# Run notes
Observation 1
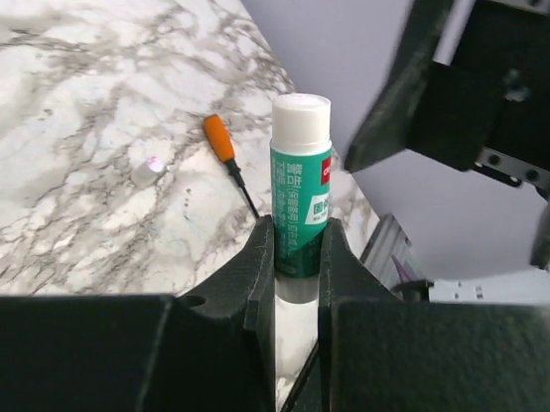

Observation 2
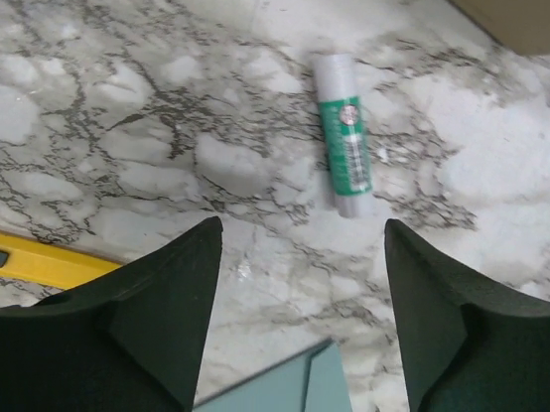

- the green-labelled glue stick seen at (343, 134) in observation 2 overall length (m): 0.08
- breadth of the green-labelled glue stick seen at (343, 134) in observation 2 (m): 0.02
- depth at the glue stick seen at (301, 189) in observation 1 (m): 0.12
